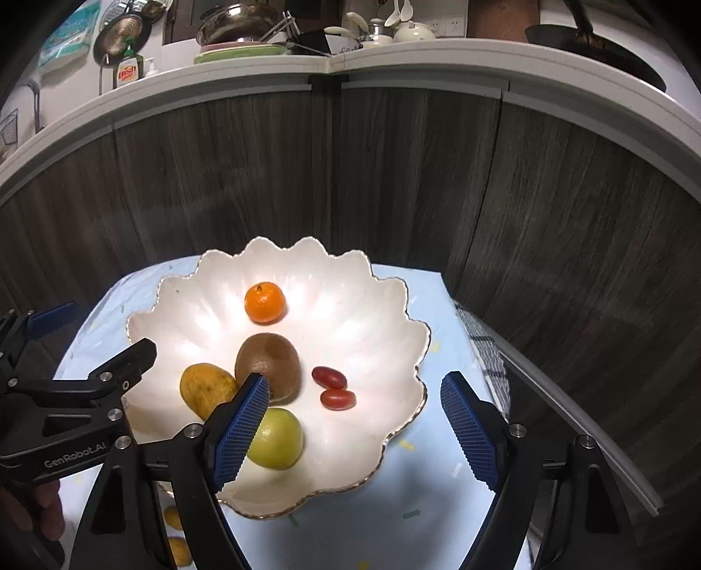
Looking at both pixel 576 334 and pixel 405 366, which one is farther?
pixel 576 334

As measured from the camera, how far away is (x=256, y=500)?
126mm

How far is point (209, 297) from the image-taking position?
28.2 centimetres

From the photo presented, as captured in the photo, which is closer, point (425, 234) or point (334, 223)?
point (425, 234)

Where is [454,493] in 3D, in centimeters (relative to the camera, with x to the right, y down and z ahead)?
(7.9, 15.1, 16.3)

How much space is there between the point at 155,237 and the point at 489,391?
1.946 feet

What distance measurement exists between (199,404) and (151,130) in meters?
0.456

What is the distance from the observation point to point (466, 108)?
253mm

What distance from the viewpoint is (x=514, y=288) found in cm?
30.7

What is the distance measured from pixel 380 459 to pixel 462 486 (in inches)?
3.78

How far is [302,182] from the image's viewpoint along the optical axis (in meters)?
0.548

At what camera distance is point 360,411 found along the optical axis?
0.693 ft

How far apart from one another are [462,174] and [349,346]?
0.262 metres

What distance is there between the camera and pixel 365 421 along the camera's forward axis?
19.8 cm

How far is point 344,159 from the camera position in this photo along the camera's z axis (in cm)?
51.1

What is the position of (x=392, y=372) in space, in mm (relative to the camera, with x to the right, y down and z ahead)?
(32, 60, 220)

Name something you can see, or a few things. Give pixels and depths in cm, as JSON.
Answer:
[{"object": "mandarin", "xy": [265, 302], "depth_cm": 27.4}, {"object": "green apple", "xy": [276, 438], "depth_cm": 15.8}, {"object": "kiwi", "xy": [268, 366], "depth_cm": 19.7}, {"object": "pale blue cloth", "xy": [420, 517], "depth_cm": 15.1}]
